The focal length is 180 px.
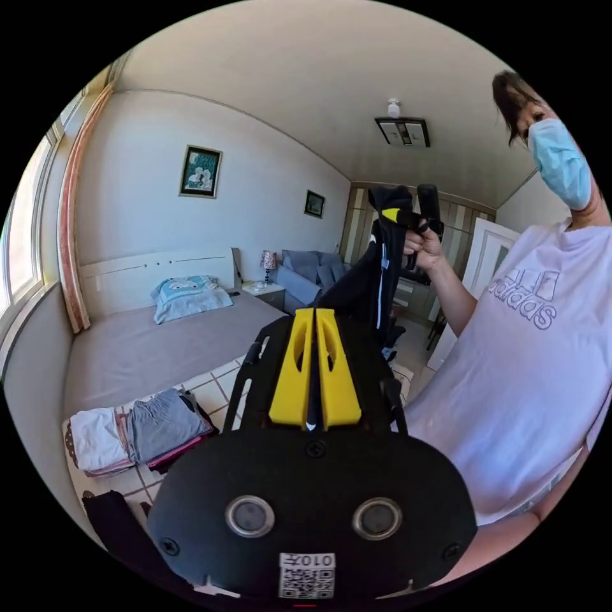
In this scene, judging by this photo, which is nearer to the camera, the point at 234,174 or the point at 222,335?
the point at 222,335

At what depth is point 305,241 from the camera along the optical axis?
319.4cm

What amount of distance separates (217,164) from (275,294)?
6.208 ft

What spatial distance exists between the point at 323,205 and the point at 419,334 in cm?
321.0

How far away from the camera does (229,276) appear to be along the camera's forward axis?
2150mm

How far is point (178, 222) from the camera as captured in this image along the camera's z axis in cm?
149.1

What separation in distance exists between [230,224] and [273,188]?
2.968ft

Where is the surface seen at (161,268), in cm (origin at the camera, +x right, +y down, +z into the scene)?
(-154.1, -46.3, 147.4)

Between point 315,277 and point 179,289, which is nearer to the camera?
point 179,289

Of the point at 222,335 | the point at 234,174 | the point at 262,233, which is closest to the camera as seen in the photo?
the point at 222,335

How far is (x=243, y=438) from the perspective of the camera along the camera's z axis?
0.05 metres

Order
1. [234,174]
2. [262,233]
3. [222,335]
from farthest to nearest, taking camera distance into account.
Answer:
[262,233], [234,174], [222,335]

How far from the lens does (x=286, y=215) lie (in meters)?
2.63

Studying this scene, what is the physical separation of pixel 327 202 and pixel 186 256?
2921mm

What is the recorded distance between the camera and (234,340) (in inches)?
47.56

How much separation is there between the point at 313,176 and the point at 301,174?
335mm

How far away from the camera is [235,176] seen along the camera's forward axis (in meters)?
1.76

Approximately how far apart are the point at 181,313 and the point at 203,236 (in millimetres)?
992

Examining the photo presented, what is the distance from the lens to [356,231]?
399.4 centimetres

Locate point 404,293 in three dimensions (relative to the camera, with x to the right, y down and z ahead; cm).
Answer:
(231.2, -44.9, 393.7)

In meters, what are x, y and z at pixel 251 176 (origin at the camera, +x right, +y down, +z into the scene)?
(-0.758, -1.809, 1.913)

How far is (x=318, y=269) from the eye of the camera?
3184 mm
